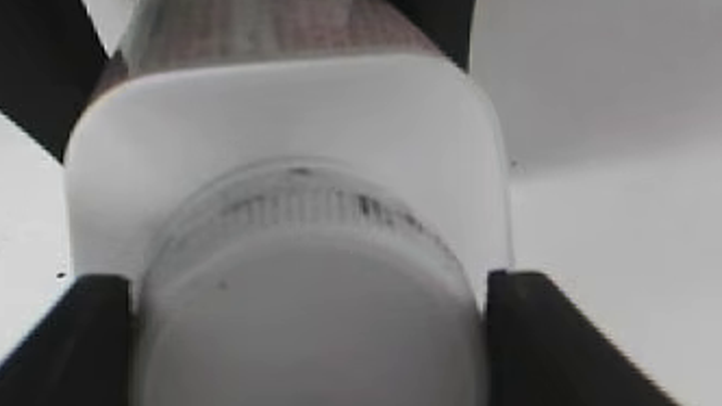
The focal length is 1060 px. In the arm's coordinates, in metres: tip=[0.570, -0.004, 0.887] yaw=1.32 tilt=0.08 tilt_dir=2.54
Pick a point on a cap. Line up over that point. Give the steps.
Cap: pixel (307, 398)
Where the gripper would land: (311, 355)
Gap right in the picture ~ 0.000 m
Gap up in the picture ~ 0.002 m
Picture right, in the arm's axes = (cos(yaw), sin(yaw)) = (cos(1.32), sin(1.32)) = (0.248, 0.969)
Picture up, in the arm's axes = (-sin(yaw), cos(yaw)) = (-0.969, 0.248)
Move = gap right * picture right + gap up * picture up = 0.000 * (0.248, 0.969) + 0.002 * (-0.969, 0.248) = (-0.002, 0.000) m
New position = tip + move = (0.570, -0.004) + (-0.002, 0.000) = (0.568, -0.004) m
Length of the move = sqrt((-0.002)**2 + 0.000**2) = 0.002 m
Lined up before moving (within 0.02 m)? 0.002 < 0.02, so yes
